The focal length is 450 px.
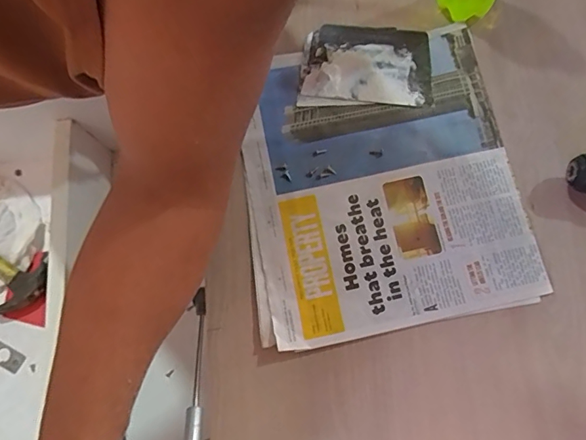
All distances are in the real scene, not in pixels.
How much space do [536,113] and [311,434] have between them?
15.58 inches

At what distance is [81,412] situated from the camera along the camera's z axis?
0.349m

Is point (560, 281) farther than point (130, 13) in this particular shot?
Yes

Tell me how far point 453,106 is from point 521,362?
269mm

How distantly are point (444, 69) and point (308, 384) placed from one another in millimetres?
357

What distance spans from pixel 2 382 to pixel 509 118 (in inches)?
27.92

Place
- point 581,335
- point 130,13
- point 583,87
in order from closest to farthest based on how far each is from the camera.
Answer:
point 130,13 → point 581,335 → point 583,87

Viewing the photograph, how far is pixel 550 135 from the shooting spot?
1.476 feet

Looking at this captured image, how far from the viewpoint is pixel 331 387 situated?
0.414 metres

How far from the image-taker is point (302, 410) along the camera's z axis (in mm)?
412

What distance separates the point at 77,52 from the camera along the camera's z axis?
0.241 m

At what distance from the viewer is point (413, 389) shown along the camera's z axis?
404 millimetres

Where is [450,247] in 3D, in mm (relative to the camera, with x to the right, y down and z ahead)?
(156, 27, 428)

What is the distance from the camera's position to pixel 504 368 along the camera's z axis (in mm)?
399

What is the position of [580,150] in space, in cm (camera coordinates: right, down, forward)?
(30.2, -7.3, 43.9)

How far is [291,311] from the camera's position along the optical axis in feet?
1.418

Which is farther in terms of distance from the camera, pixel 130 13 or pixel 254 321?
pixel 254 321

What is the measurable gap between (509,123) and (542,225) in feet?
0.377

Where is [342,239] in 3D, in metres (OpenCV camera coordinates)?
(0.050, 0.019, 0.445)

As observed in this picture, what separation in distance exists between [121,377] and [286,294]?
0.506 feet

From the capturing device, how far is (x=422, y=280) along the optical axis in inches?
16.71

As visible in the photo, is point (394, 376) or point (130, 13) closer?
point (130, 13)

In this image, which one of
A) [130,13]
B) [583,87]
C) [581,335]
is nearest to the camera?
[130,13]
